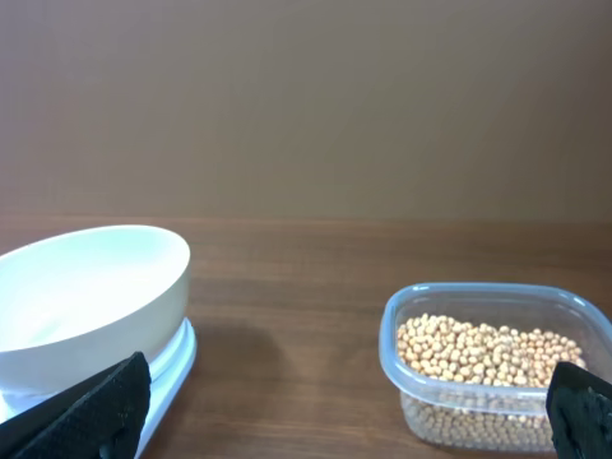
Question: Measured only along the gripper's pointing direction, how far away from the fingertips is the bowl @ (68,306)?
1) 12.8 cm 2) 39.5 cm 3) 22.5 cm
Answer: 3

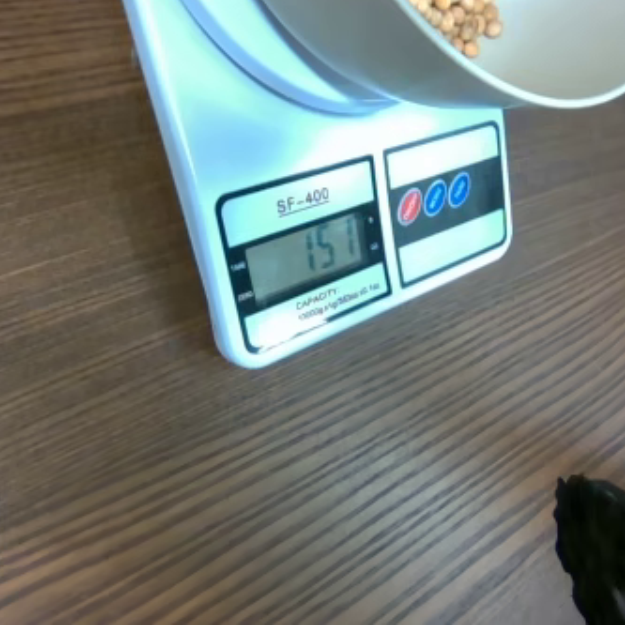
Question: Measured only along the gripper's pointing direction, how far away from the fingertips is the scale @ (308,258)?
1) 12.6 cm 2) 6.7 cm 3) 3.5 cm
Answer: 1

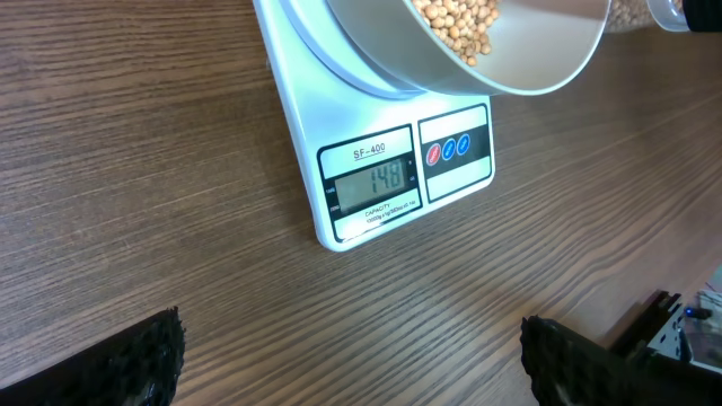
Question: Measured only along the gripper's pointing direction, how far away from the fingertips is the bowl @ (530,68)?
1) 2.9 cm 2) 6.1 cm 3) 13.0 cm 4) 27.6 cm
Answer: 3

